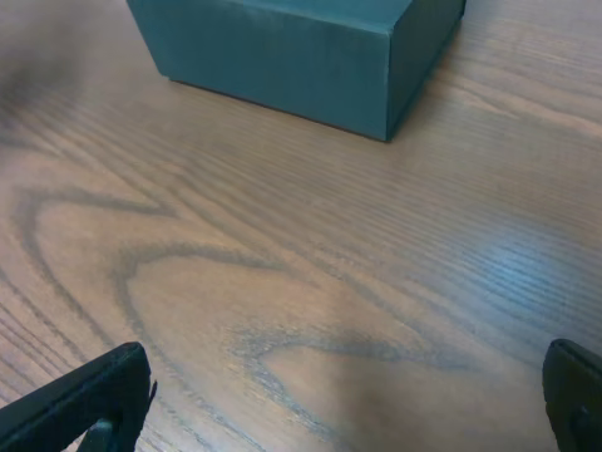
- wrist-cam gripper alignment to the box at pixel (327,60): 0.8 centimetres left and 5.9 centimetres up
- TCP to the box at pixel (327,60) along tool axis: 19.1 centimetres
